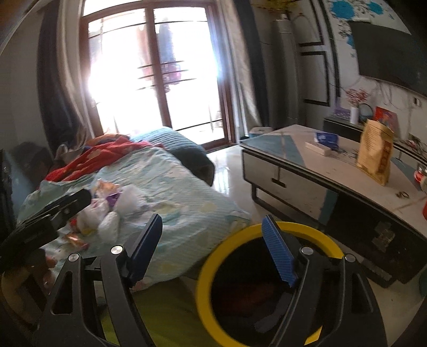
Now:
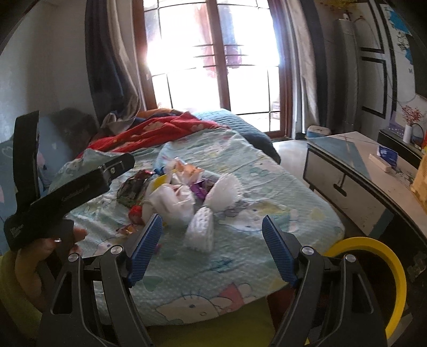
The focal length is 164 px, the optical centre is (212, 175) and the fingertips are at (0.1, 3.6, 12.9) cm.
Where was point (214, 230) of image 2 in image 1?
[119, 228]
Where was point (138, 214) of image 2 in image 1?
[75, 224]
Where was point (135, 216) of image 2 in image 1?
[74, 226]
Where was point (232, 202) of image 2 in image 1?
[136, 207]
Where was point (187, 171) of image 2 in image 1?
[107, 188]
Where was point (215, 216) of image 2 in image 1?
[124, 219]
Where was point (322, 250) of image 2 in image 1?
[212, 237]
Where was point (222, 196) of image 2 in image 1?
[125, 203]
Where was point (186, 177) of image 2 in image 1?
[106, 193]
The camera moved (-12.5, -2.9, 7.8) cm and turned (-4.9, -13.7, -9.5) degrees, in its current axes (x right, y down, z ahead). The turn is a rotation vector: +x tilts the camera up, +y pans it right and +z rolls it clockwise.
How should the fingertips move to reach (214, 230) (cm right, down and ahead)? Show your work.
In image 1: (119, 228)
Lens distortion: too large to triangulate
Estimated depth ≈ 23.8 cm
Right of the camera ≈ 0.4 cm
Down from the camera ≈ 8.3 cm
From the fingertips = (right, down, depth) - fingertips = (0.4, 8.3, 23.8) - (0.1, 3.6, 12.9) = (0.3, 4.7, 10.9) cm
Between the fingers? no
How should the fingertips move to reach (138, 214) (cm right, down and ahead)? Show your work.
In image 1: (75, 224)
Lens distortion: too large to triangulate
Estimated depth ≈ 26.4 cm
Right of the camera ≈ -13.1 cm
Down from the camera ≈ 6.8 cm
From the fingertips = (right, down, depth) - fingertips = (-13.1, 6.8, 26.4) - (0.1, 3.6, 12.9) = (-13.2, 3.2, 13.5) cm
Between the fingers? no
